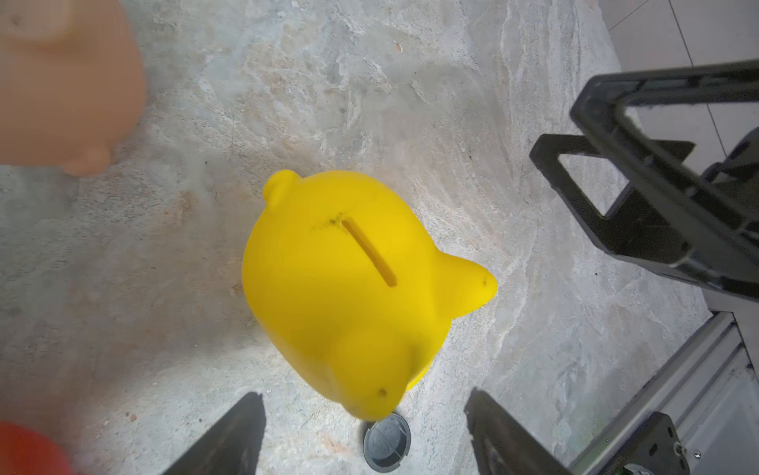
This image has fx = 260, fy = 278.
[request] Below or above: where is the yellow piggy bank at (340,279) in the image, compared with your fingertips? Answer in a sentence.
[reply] In the image, the yellow piggy bank at (340,279) is above the fingertips.
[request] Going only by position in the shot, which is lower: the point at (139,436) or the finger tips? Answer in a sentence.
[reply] In the shot, the point at (139,436) appears lower than the finger tips.
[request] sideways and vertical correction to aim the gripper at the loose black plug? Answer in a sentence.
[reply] To point right at the loose black plug, I need to shift 0.5 in right and 4.6 in down.
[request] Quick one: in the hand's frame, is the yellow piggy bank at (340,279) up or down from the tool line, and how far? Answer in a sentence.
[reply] For the arm to point straight at the yellow piggy bank at (340,279), its up/down shift in the tool frame is 1.1 in up.
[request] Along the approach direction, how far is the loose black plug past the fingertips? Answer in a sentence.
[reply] The forward distance from the fingertips along the gripper's pointing direction to the loose black plug is 2.0 in.
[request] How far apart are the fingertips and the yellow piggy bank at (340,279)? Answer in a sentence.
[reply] The yellow piggy bank sits 1.7 in from the gripper's fingertips.
